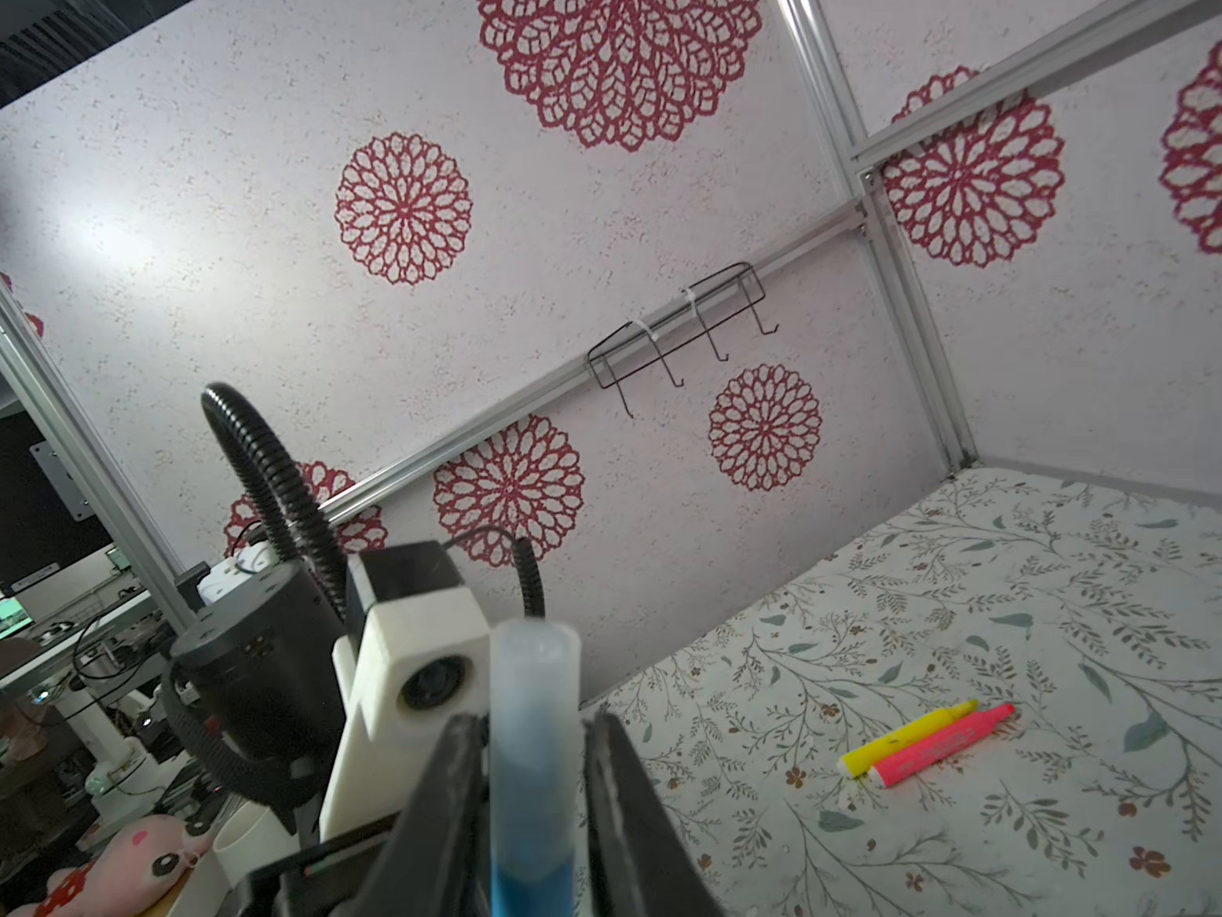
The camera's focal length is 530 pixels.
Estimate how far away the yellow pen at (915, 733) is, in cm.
42.3
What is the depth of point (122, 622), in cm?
74.9
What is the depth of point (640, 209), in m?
0.695
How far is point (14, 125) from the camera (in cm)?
60.2
